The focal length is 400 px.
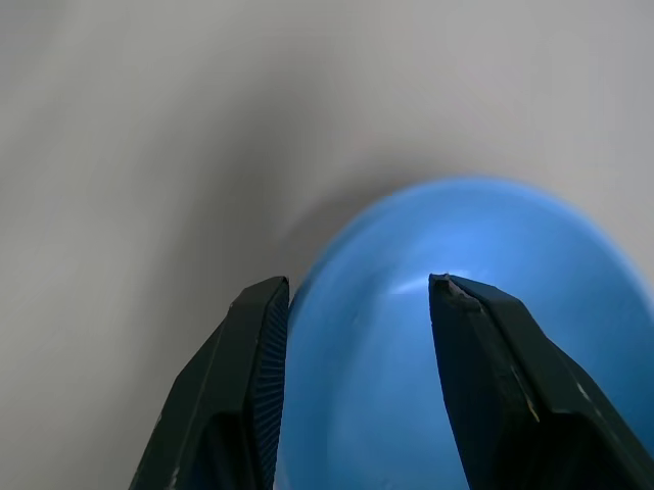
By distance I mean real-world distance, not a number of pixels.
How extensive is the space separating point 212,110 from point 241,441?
14.6 centimetres

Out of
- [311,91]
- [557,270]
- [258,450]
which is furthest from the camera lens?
[311,91]

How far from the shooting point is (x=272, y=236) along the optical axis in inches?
6.52

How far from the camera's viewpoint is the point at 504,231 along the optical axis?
0.428 feet

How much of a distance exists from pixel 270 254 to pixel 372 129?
77 mm

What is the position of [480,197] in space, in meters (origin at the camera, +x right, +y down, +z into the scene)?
(0.049, -0.015, 0.124)

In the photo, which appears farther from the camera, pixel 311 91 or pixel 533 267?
pixel 311 91

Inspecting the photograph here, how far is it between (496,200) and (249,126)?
106 mm

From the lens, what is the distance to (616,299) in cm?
12.7

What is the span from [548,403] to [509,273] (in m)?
0.086

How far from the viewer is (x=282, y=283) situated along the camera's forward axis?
94 mm

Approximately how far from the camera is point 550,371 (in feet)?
0.200

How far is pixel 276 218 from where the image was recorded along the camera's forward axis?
168mm

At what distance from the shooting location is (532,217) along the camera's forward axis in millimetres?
128

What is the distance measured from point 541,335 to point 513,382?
11mm

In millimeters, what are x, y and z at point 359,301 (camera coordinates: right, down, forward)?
(12, 18, 129)

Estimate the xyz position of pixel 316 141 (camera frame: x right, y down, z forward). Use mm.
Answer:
(-2, -46, 180)

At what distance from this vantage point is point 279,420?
0.260ft

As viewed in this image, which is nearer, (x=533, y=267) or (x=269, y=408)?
(x=269, y=408)

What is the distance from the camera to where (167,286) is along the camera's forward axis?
6.02 inches

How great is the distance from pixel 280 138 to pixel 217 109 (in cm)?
3.0

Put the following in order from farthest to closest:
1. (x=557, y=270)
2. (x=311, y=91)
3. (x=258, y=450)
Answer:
(x=311, y=91) > (x=557, y=270) > (x=258, y=450)

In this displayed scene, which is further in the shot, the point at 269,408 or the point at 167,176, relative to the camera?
the point at 167,176
